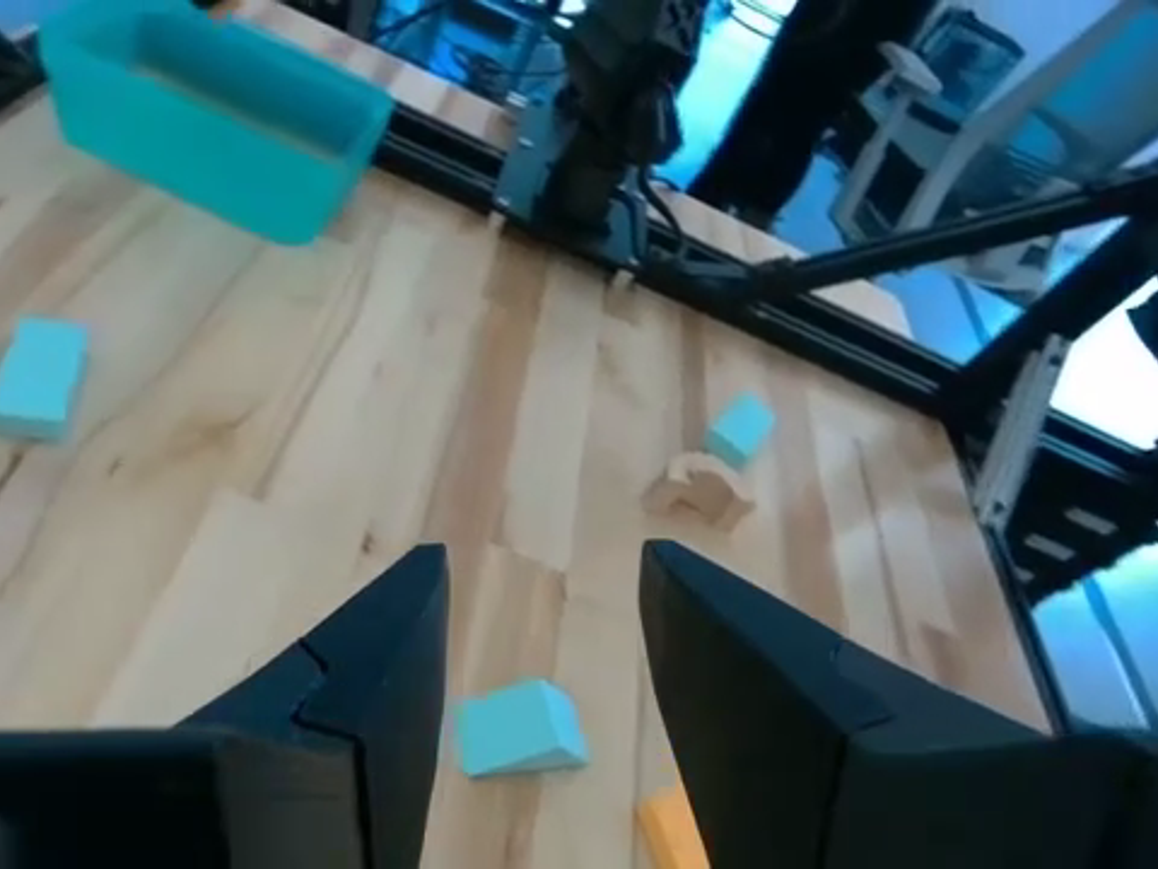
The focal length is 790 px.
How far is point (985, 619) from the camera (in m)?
0.509
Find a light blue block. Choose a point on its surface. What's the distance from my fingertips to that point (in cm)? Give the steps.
Where the fingertips would meet: at (543, 580), depth ≈ 11.0 cm
Light blue block: at (519, 727), depth ≈ 32.0 cm
Ahead = object depth - fingertip depth = 32.0 - 11.0 = 21.0 cm
Right of the fingertips ≈ 1.0 cm
Down from the fingertips ≈ 9.7 cm
Distance = sqrt(ahead^2 + right^2 + down^2) = sqrt(21.0^2 + 1.0^2 + 9.7^2) = 23.2 cm
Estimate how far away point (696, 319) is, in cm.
61.7
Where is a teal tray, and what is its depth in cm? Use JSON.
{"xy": [155, 51], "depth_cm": 54.4}
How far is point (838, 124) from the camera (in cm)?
212.2
